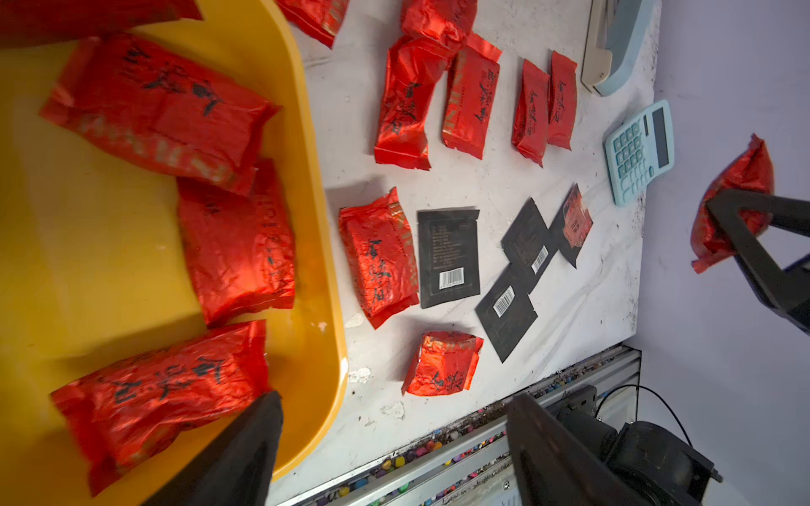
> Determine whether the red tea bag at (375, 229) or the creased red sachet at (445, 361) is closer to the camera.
red tea bag
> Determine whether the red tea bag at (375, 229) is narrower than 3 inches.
Yes
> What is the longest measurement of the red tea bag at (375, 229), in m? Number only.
0.088
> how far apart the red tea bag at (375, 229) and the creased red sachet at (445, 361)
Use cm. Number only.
13.6
